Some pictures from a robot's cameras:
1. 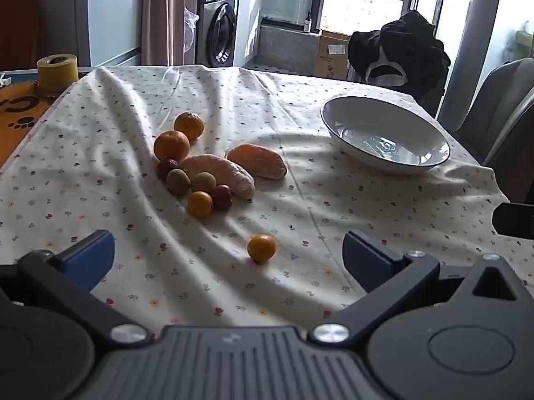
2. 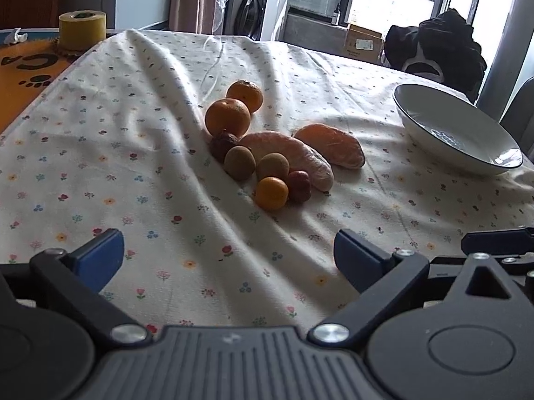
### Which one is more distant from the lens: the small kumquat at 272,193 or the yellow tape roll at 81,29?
The yellow tape roll.

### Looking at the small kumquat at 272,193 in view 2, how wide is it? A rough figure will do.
25 mm.

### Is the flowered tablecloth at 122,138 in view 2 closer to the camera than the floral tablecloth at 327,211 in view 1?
Yes.

